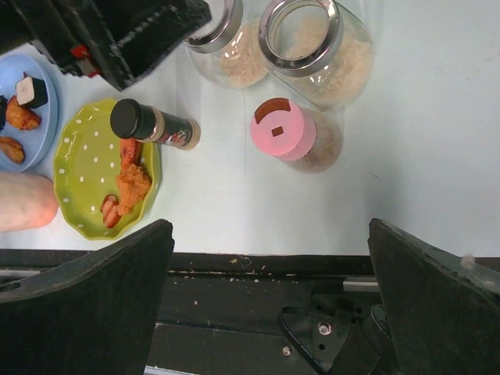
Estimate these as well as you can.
> Planning a pinch grasp on the little shaker: how wide is it?
I'd say 3.5 cm.
> the depth at the blue plate at 48,133?
Roughly 50.4 cm from the viewpoint.
> Please compare the green plate at 90,164 and the little shaker and say which is nearer to the camera.
The little shaker is in front.
> Which is at less depth: the pink-lidded jar or the pink cup?
The pink-lidded jar is in front.
> how long is the little shaker actually, not in the image
around 10.5 cm
